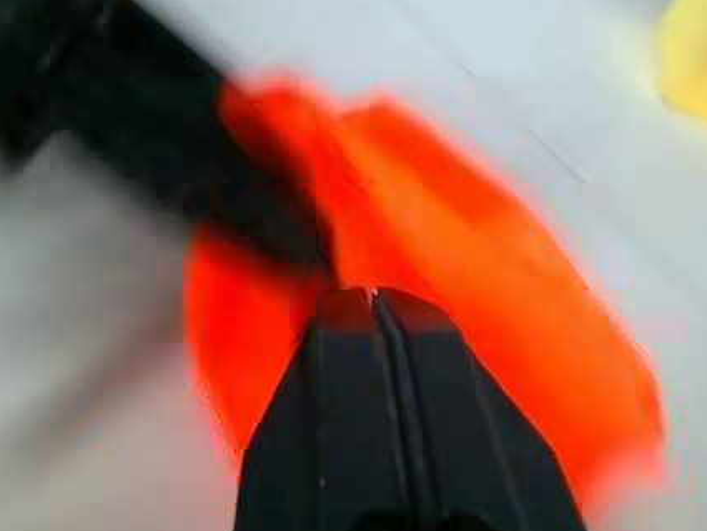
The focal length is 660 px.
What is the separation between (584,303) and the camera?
0.20 m

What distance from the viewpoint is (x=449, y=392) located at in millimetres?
69

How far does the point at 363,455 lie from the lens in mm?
61

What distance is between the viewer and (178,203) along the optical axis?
130 millimetres

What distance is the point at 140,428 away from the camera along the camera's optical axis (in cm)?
15.4

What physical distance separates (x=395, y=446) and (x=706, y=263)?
243mm

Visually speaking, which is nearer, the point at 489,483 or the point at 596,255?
the point at 489,483

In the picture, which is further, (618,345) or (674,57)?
(674,57)

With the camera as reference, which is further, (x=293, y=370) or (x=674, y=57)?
(x=674, y=57)

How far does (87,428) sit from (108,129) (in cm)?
7.1

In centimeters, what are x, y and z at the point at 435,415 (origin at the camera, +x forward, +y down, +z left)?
(6.6, 1.5, -0.8)

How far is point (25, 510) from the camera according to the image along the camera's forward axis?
13.5cm

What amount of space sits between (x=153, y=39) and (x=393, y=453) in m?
0.11

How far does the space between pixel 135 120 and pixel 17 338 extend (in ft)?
0.23

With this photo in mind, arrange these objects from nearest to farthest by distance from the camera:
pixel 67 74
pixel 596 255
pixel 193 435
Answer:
pixel 67 74
pixel 193 435
pixel 596 255

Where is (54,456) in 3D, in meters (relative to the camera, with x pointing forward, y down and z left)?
(0.144, 0.043, 0.068)

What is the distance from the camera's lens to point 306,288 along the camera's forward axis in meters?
0.14

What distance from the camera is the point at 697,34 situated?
343mm

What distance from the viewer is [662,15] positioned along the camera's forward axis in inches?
15.11

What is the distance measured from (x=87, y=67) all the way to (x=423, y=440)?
0.10 metres

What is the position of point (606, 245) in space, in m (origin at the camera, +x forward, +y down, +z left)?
(0.255, -0.008, -0.095)

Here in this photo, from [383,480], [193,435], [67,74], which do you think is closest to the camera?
[383,480]
